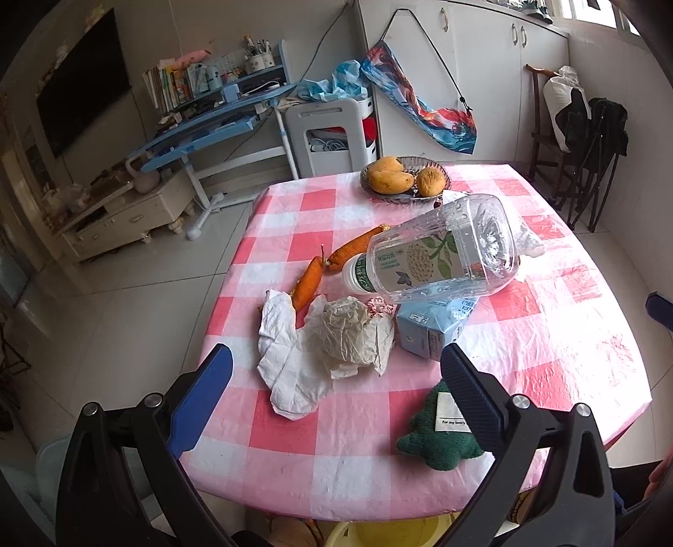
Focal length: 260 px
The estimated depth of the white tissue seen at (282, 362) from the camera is 23.7 centimetres.
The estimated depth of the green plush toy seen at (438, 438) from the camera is 15.5 centimetres.
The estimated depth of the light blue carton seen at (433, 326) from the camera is 19.6 centimetres.
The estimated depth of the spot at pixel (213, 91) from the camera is 112.7 centimetres.
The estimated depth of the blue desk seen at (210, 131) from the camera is 100.2 centimetres.
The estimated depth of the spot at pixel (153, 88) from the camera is 92.6 centimetres.
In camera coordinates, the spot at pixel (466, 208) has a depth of 13.6 centimetres.
